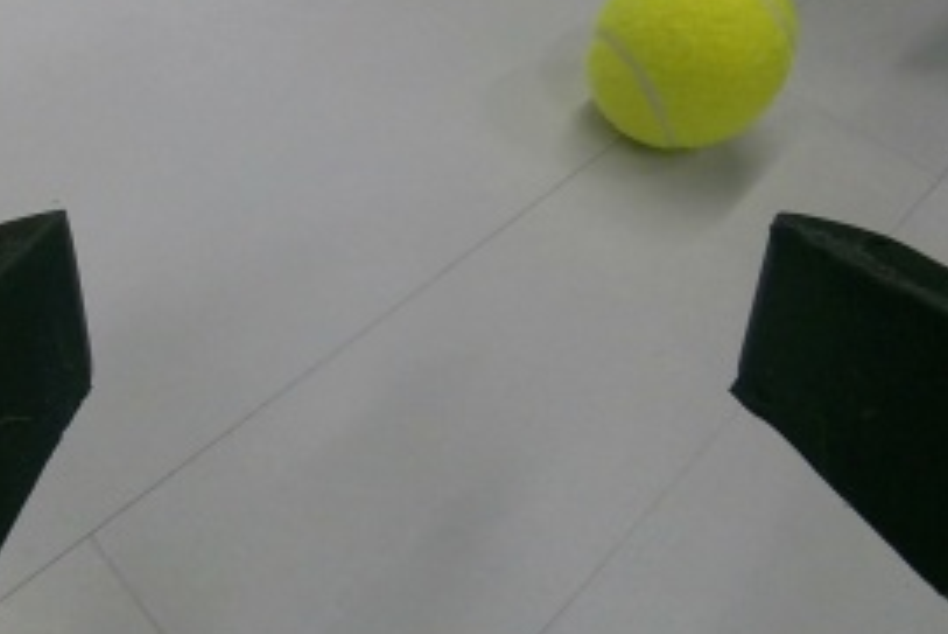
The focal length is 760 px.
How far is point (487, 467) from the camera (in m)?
0.204
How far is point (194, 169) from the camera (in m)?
0.264
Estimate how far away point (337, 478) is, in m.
0.199
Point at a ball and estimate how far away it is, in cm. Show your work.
Pixel: (690, 47)
Edges: (595, 31), (788, 66)
Size in pixels = sqrt((788 - 595)**2 + (66 - 31)**2) = 196 px
True size ~ 6.2 cm
Depth = focal length * true size / size in pixels = 760 * 6.2 / 196 = 24.0 cm
